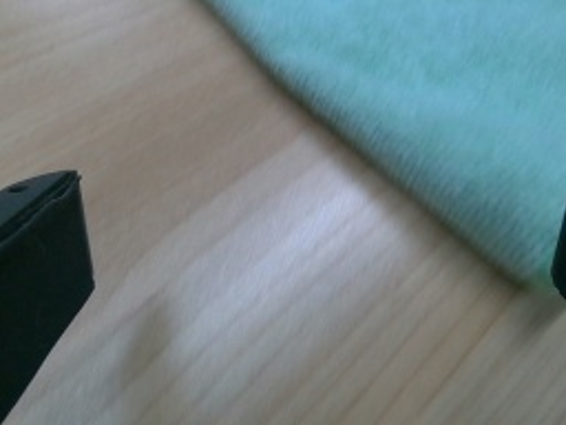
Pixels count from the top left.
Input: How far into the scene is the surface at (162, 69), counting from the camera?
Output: Maybe 15.7 centimetres.
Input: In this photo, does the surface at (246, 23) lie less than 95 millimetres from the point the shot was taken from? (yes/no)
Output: No.
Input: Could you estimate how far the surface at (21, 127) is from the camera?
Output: I'd say 14.7 centimetres.
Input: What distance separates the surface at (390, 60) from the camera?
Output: 15.1 centimetres.
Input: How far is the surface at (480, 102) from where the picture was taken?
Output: Looks like 14.3 centimetres.
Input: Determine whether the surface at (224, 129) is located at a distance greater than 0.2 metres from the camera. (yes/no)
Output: No.
